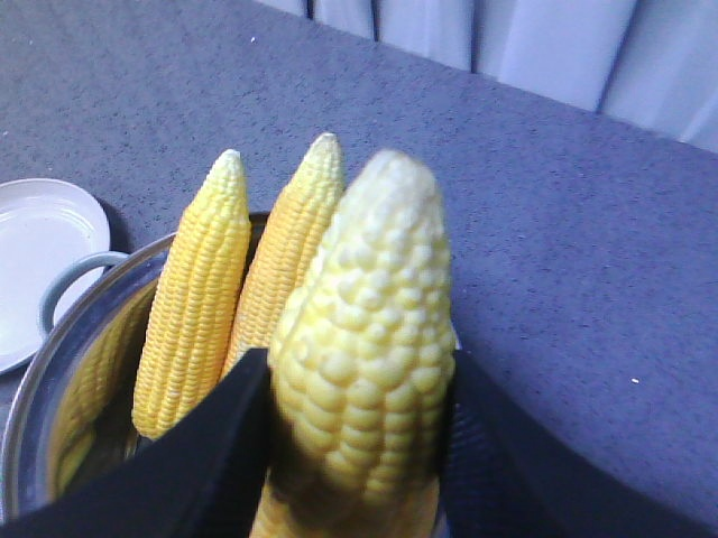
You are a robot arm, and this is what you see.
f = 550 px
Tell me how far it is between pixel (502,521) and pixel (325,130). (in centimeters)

Around 52.5 centimeters

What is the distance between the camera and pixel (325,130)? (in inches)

Around 22.4 inches

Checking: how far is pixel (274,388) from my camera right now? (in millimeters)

Around 103 millimeters

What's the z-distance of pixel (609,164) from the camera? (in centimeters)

Around 51.0 centimeters

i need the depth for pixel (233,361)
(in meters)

Around 0.327 meters

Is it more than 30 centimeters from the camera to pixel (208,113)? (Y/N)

Y

